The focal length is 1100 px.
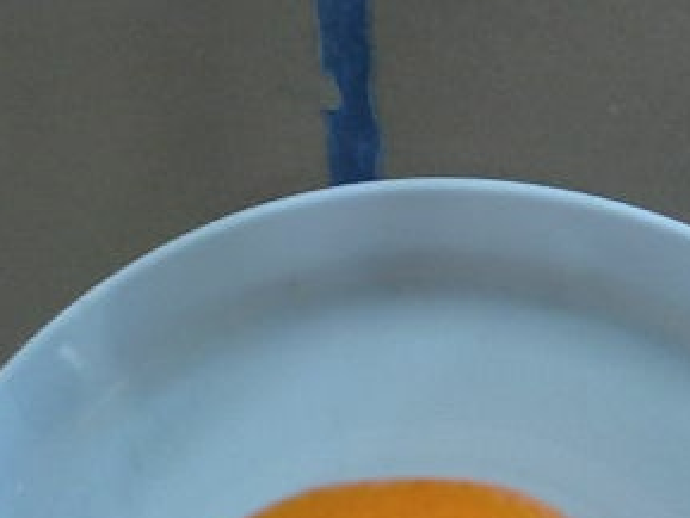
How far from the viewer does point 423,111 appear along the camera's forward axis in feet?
0.622

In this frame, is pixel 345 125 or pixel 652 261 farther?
pixel 345 125

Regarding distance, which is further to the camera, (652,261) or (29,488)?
(29,488)

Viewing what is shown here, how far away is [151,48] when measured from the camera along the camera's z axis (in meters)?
0.204

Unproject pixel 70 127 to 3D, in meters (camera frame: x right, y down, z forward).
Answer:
(-0.052, -0.025, 0.206)

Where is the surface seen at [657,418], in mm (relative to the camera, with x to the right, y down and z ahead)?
(47, 24, 168)

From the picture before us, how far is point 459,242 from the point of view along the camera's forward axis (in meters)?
0.171

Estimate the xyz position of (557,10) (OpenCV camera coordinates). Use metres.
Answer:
(0.036, -0.042, 0.186)

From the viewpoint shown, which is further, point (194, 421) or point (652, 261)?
point (194, 421)

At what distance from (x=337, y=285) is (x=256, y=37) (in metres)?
0.051

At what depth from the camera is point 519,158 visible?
7.27 inches

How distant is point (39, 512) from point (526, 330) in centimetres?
8.7

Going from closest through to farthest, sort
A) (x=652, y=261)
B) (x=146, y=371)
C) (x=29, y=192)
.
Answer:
(x=652, y=261) < (x=146, y=371) < (x=29, y=192)

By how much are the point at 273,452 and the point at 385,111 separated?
0.201 feet

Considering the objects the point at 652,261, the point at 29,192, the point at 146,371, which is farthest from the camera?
the point at 29,192

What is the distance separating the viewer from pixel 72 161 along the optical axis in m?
0.205

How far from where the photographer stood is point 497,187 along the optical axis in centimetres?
16.6

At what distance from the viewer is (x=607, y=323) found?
0.169 meters

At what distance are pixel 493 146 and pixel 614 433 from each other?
51mm

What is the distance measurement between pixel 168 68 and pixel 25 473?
3.02 inches

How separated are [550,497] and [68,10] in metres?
0.126

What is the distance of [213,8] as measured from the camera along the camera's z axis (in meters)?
0.202

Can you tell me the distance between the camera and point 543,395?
17.3 centimetres
